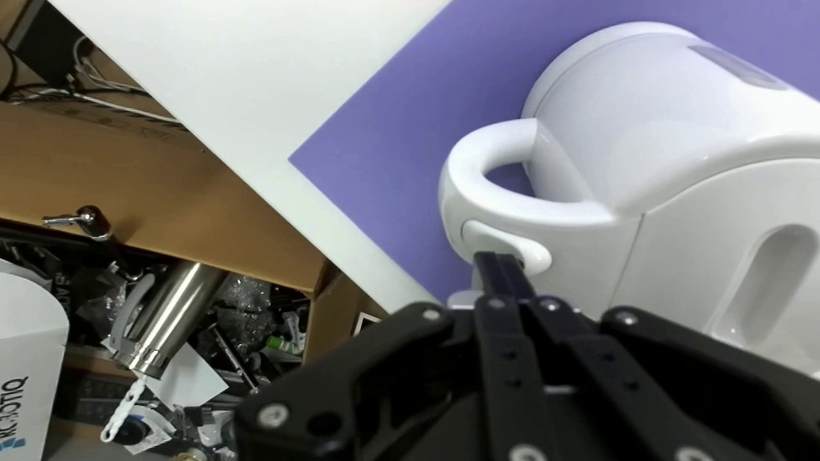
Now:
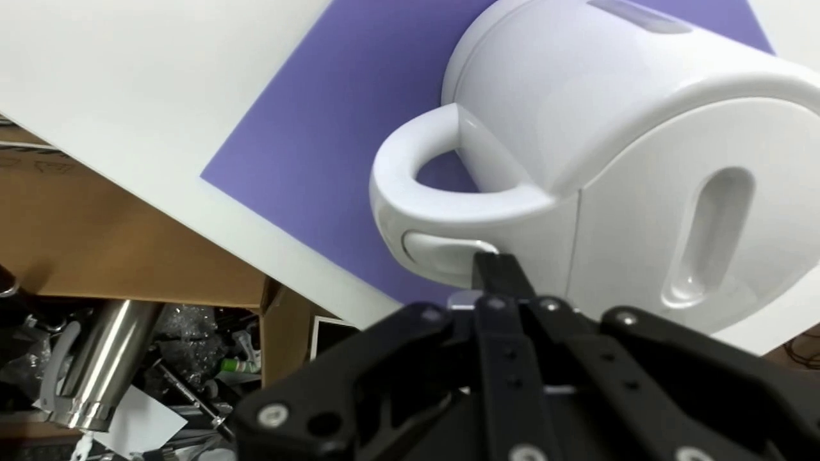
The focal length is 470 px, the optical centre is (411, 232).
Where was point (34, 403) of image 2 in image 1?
[103, 341]
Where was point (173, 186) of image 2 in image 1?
[264, 164]
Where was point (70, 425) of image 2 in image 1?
[130, 366]
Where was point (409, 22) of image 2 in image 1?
[503, 44]
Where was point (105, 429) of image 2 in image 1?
[158, 376]
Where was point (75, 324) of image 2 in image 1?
[151, 276]
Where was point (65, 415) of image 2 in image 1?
[127, 357]
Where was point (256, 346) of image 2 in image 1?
[302, 328]
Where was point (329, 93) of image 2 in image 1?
[417, 100]
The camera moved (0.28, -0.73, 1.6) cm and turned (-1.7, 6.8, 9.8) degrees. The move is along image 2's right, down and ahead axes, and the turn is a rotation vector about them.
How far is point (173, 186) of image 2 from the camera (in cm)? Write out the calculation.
Match in image 1: (264, 164)
Lens distortion: small
Without the rotation = (264, 164) rotated by (1.7, -6.8, -9.8) degrees = (188, 179)
Disparity in x = 188 - 173 = 15 px
Pixels from centre = 188 - 411 = -223 px
Depth = (focal length * move right - pixels from centre * move ahead) / disparity = (470 * 0.28 - (-223) * 1.6) / 15 = (131.6 - (-356.8)) / 15 = 488.4 / 15 = 32.6 cm
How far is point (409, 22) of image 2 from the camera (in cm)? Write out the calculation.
Match in image 1: (503, 44)
Lens distortion: small
Without the rotation = (503, 44) rotated by (1.7, -6.8, -9.8) degrees = (413, 22)
Disparity in x = 413 - 409 = 4 px, too small to triangulate
Estimated depth ~ 28.6 cm
